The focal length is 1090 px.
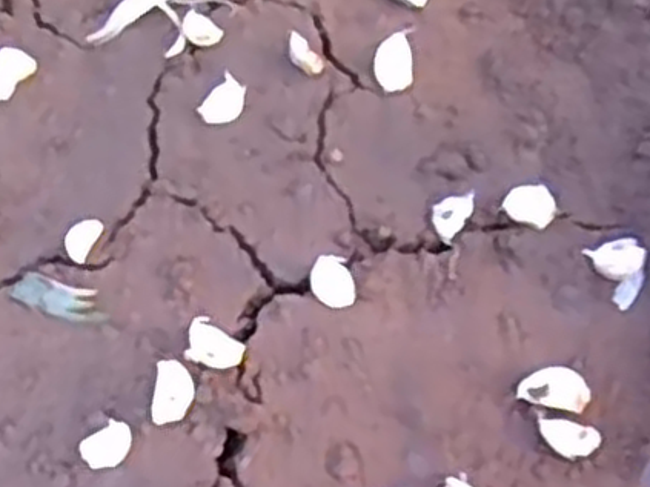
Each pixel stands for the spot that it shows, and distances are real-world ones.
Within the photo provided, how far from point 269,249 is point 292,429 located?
0.392 feet

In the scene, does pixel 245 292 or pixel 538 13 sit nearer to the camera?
pixel 245 292

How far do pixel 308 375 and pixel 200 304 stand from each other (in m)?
0.081

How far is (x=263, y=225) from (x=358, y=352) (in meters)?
0.107

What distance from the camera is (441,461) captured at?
643 mm

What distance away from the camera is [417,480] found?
639mm

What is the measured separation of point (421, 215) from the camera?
71.3 centimetres

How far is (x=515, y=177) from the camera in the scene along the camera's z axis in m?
0.745

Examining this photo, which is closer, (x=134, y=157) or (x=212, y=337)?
(x=212, y=337)

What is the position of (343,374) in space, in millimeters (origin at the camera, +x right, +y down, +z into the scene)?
(11, 79, 660)

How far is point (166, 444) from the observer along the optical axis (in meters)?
0.625

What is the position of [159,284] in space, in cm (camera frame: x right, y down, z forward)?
(-10.4, 2.6, 67.7)

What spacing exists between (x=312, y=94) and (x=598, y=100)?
204 mm

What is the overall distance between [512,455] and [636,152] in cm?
23.9

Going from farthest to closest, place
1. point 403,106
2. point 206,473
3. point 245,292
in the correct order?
point 403,106 → point 245,292 → point 206,473

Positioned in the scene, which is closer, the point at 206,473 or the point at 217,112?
the point at 206,473

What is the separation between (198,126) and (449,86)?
0.597 ft

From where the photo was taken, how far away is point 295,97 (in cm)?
76.1

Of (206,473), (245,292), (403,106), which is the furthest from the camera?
(403,106)

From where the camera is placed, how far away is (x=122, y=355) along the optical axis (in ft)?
2.152

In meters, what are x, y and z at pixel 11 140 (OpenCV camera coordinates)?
(-0.222, -0.073, 0.756)

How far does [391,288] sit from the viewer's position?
688mm

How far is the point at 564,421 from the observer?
0.653 m
